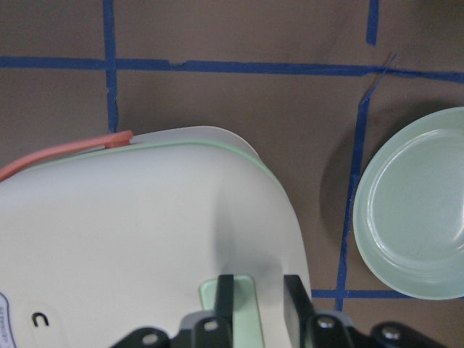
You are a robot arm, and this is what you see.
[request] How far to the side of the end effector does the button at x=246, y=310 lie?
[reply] Left 0.6 cm.
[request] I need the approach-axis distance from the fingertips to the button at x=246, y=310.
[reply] 0.7 cm.
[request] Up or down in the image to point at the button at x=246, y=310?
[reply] Down.
